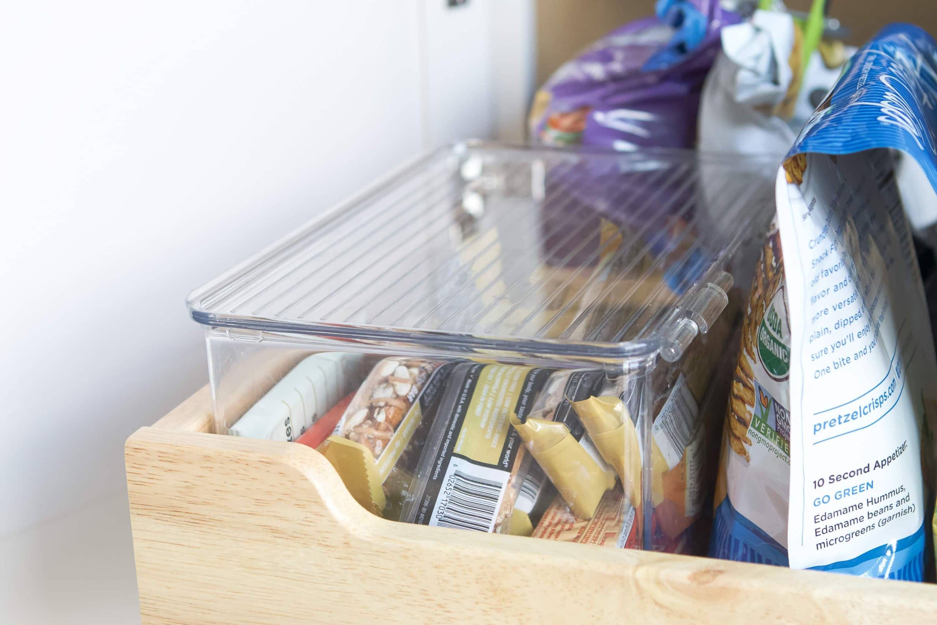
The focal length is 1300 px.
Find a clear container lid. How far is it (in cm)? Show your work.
Location: (512, 256)
Edge pixels: (193, 293), (769, 218)
Size in the image = √((769 − 193)² + (293 − 218)²) = 581 px
Real size ≈ 29.3 cm
Distance = focal length × real size ÷ size in the image = 1300 × 29.3 ÷ 581 = 65.6 cm
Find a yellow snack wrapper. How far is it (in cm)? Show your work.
Location: (621, 445)
Edge pixels: (588, 397), (660, 502)
Size in the image = √((660 − 588)² + (502 − 397)²) = 127 px
Real size ≈ 5.1 cm
Distance = focal length × real size ÷ size in the image = 1300 × 5.1 ÷ 127 = 52.2 cm
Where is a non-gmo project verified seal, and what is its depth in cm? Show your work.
Location: (771, 420)
Edge pixels: (754, 383), (788, 454)
Size in the image = √((788 − 754)² + (454 − 383)²) = 79 px
Real size ≈ 3.2 cm
Distance = focal length × real size ÷ size in the image = 1300 × 3.2 ÷ 79 = 52.7 cm
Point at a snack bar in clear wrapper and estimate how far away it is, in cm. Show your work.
Location: (476, 449)
Edge pixels: (446, 526), (506, 364)
Size in the image = √((506 − 446)² + (526 − 364)²) = 173 px
Real size ≈ 7.1 cm
Distance = focal length × real size ÷ size in the image = 1300 × 7.1 ÷ 173 = 53.4 cm
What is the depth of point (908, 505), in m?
0.529
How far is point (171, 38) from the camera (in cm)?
67.4
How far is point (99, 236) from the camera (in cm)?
64.0
